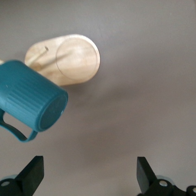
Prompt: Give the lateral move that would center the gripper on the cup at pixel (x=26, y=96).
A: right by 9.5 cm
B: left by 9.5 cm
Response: B

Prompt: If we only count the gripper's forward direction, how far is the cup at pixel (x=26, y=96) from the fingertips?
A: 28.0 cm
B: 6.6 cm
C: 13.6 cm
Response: B

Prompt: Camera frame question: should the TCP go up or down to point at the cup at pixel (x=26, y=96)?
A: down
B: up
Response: B

